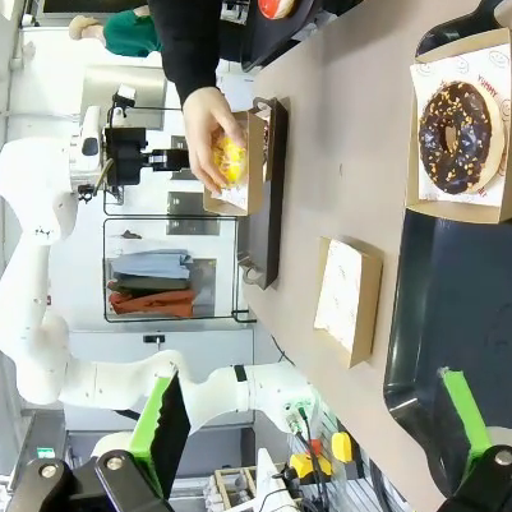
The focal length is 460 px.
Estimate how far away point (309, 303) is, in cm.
76.0
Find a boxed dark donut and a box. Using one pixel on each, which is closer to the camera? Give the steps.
Boxed dark donut: at (469, 146), depth ~ 32.8 cm
Box: at (367, 264), depth ~ 53.4 cm
Comparison: 32.8 < 53.4
Closer: boxed dark donut
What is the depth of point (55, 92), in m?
3.87
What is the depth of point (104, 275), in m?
4.15
